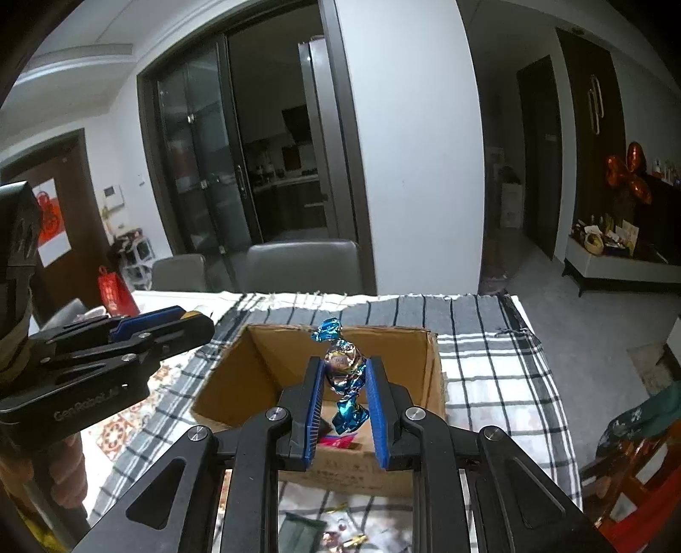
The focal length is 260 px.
Q: Determine whether pixel (424, 395) or pixel (556, 300) is closer to the camera.
A: pixel (424, 395)
Q: Determine whether pixel (356, 423) or pixel (253, 300) is closer to the camera.
A: pixel (356, 423)
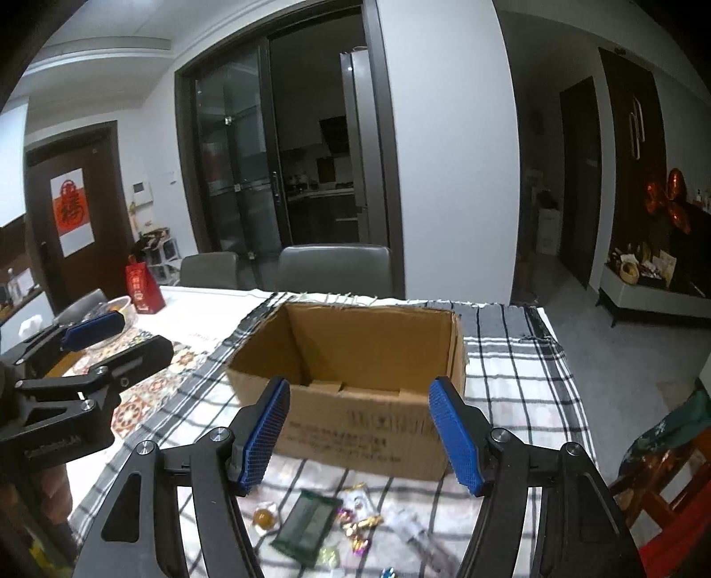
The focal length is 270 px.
Q: Determine whether pixel (348, 167) or pixel (249, 115) is closer to the camera.
A: pixel (249, 115)
Q: Determine whether pixel (324, 234) or pixel (542, 452) is closer to the camera.
A: pixel (542, 452)
